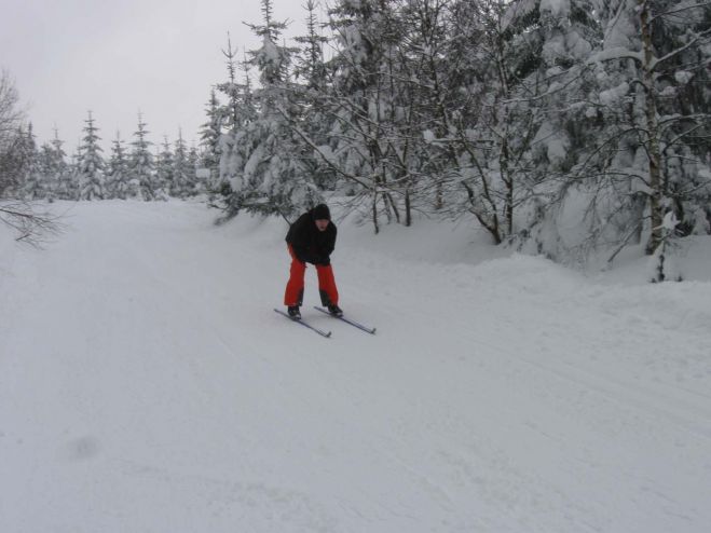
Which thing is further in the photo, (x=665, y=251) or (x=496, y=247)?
(x=496, y=247)

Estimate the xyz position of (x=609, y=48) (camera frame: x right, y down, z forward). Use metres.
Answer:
(4.32, -3.72, 8.49)

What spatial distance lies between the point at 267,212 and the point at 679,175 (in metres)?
15.4

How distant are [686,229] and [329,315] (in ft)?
21.0

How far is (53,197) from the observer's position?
55.1 metres

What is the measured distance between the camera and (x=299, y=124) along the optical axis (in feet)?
56.7

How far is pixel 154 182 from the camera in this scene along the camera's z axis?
61218 mm

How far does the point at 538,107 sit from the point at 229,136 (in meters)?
18.0

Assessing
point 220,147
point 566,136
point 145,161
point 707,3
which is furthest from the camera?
point 145,161

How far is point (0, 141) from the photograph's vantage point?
1733 cm

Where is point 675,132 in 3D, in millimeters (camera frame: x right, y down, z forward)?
(5595, -2346, 8703)

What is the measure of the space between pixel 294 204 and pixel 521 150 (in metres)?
9.87

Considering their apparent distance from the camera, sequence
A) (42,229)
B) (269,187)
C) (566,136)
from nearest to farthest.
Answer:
(566,136), (42,229), (269,187)

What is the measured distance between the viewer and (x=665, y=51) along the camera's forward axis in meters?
8.68

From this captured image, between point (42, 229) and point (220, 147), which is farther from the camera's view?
point (220, 147)

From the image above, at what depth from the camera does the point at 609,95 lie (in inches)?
306

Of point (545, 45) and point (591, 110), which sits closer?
point (591, 110)

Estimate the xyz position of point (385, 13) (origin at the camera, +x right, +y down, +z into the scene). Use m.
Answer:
(0.71, -5.93, 11.67)

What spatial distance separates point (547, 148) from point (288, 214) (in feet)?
37.8

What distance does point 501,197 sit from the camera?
11.0 meters

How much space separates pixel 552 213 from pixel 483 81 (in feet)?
13.5

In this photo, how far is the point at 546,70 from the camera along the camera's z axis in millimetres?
10880

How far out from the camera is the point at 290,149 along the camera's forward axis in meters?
18.4
